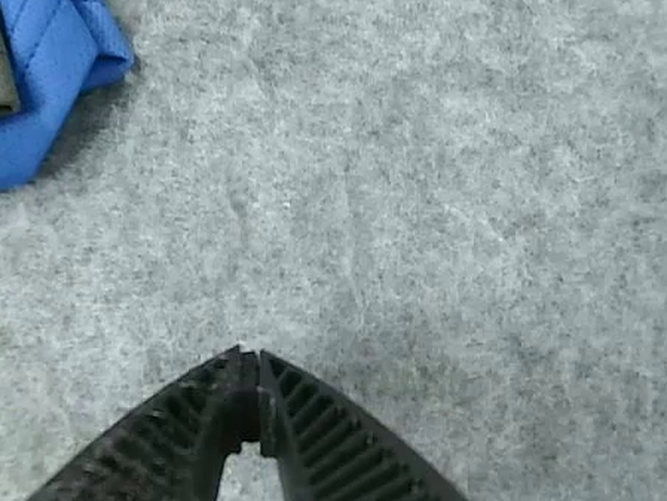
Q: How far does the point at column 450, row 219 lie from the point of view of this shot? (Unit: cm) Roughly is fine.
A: 15 centimeters
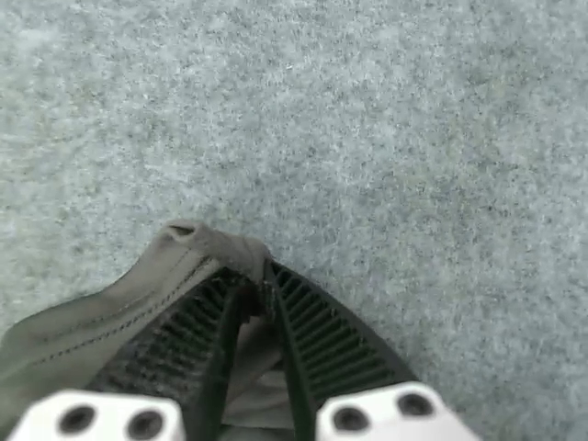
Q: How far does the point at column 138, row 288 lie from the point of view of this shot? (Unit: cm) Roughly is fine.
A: 14 centimeters
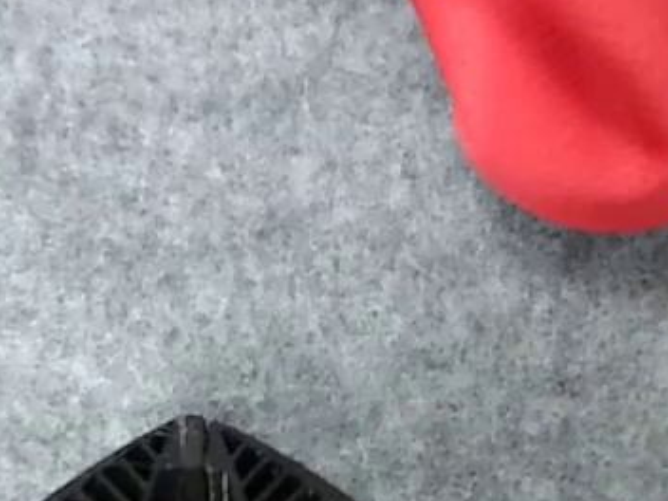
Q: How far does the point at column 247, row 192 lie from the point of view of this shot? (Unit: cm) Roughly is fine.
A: 13 centimeters
